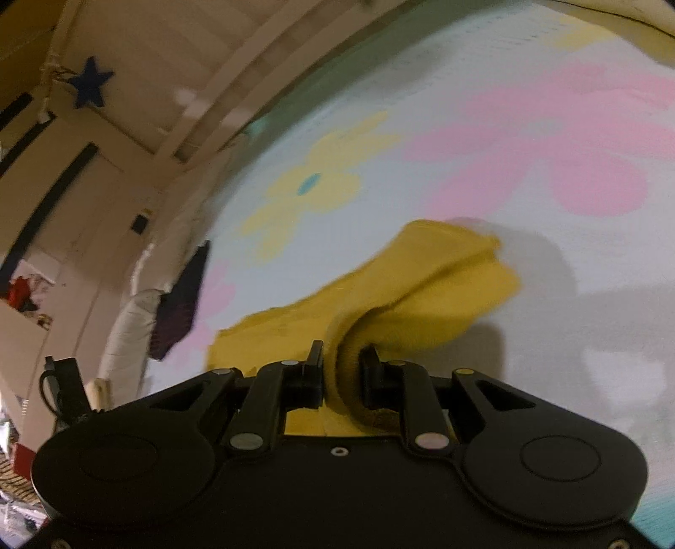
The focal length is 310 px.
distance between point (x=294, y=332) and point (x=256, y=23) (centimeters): 94.5
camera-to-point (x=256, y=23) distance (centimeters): 70.0
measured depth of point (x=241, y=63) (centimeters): 77.7
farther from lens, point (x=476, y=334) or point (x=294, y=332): point (x=294, y=332)
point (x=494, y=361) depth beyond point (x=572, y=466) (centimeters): 12.3
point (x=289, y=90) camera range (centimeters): 87.7
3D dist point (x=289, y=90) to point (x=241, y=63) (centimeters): 18.5
